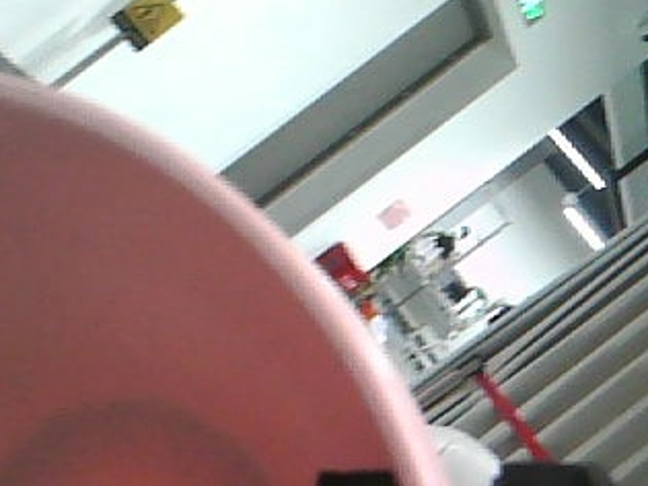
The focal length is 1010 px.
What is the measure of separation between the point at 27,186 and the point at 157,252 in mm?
18

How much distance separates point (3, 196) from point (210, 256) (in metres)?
0.028

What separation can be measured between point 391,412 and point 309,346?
0.037m

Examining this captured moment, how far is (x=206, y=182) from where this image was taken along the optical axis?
0.364ft

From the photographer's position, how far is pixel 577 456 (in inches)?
145.11

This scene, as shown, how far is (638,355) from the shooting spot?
12.206 ft

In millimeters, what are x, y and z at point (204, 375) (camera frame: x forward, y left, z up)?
(152, 17, -20)

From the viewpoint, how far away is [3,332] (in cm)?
15.6

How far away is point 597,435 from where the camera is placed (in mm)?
3673

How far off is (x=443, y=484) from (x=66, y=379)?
0.260 feet

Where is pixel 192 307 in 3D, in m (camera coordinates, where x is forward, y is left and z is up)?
(0.145, 0.018, -0.009)

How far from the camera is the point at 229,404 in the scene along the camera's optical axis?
15.2cm

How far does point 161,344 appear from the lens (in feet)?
0.500

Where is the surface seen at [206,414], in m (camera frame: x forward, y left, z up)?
(0.155, 0.017, -0.026)

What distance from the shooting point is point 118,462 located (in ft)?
0.524

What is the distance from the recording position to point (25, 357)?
15.8 centimetres
